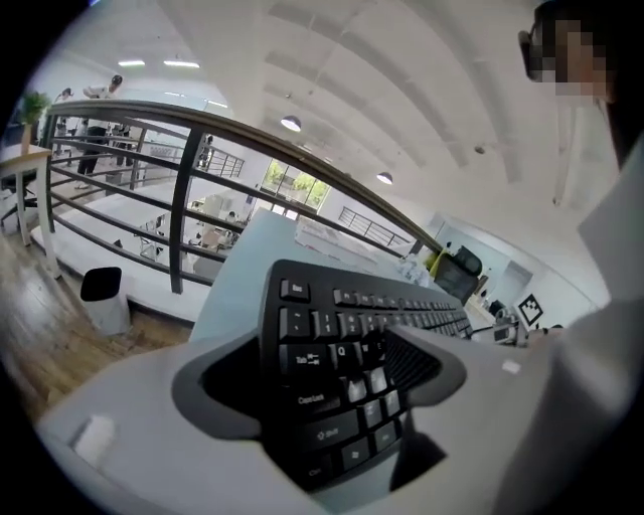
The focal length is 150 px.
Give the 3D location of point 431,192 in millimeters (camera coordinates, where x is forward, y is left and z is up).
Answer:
(3976, -3314, 1938)

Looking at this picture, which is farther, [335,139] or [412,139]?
[335,139]

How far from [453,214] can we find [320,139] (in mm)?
5426

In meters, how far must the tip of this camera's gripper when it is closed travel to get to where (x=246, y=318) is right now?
0.08

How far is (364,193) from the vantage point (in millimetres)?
682

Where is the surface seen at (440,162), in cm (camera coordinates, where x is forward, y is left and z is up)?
(334.1, -332.0, 266.1)

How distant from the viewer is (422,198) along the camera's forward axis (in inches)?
165.67

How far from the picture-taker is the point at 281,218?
48.3 cm

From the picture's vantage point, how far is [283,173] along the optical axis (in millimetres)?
6232

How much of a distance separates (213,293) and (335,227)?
673 mm

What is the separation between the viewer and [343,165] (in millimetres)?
6681

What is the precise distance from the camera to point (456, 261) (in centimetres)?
109.6

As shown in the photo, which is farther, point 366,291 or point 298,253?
point 298,253

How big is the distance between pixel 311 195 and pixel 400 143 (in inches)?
178.69

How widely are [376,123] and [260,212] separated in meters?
4.78

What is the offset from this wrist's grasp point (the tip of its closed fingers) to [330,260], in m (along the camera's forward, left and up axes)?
(0.253, -0.006, 0.040)

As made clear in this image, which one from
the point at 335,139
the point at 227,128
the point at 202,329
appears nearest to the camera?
the point at 202,329

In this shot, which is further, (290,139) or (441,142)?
(290,139)

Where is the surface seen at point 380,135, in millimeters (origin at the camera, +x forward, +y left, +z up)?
(3665, -1660, 3548)

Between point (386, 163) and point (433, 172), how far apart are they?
168.7 centimetres

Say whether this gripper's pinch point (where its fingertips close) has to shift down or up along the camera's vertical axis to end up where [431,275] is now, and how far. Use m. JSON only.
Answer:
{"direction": "down", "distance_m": 0.124}

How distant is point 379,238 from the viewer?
564.0 centimetres

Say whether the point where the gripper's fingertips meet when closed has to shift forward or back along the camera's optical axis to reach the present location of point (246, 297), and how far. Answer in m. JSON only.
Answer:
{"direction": "forward", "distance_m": 0.034}

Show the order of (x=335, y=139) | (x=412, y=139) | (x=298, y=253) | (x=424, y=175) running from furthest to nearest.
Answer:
(x=335, y=139) > (x=424, y=175) > (x=412, y=139) > (x=298, y=253)

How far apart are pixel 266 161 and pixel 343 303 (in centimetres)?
720.4

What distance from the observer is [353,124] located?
3682mm

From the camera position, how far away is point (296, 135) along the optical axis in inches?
201.96
